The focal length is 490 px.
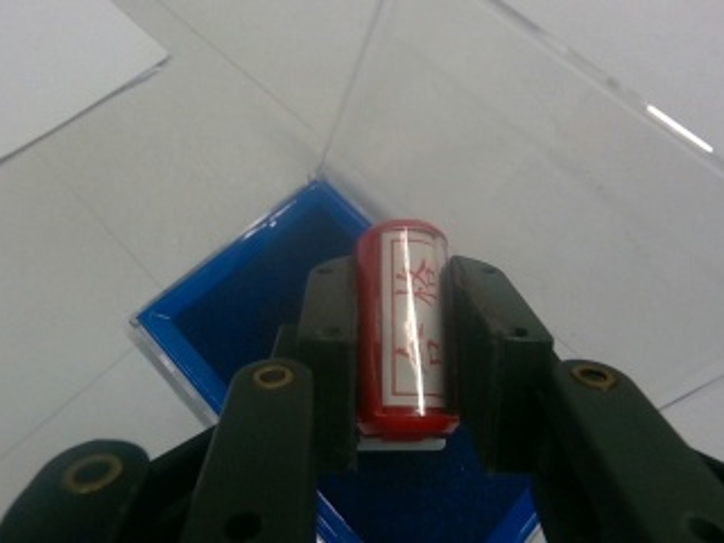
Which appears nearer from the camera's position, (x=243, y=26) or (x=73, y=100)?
(x=73, y=100)

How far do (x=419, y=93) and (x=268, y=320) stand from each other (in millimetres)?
131

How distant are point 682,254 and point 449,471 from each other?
13.9cm

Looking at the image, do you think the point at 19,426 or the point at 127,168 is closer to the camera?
the point at 19,426

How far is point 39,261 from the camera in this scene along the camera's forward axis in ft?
0.601

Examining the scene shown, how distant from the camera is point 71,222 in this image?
19.0 centimetres

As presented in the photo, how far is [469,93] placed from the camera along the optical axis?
0.231 meters

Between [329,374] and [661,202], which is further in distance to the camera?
[661,202]

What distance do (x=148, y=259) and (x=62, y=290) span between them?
32 millimetres

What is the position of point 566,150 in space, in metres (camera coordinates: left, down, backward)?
(-0.092, -0.055, -0.222)

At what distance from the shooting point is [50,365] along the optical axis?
0.169 metres

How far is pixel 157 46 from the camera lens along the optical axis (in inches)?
9.00

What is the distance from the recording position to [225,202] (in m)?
0.199

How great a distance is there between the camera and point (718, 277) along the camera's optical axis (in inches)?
7.99

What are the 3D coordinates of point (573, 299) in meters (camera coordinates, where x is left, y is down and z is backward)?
(-0.083, 0.011, -0.194)

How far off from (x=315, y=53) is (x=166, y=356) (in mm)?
158

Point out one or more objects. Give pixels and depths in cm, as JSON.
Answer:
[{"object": "printed white label", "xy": [401, 326], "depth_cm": 9.2}]

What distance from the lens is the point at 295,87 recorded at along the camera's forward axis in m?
0.225
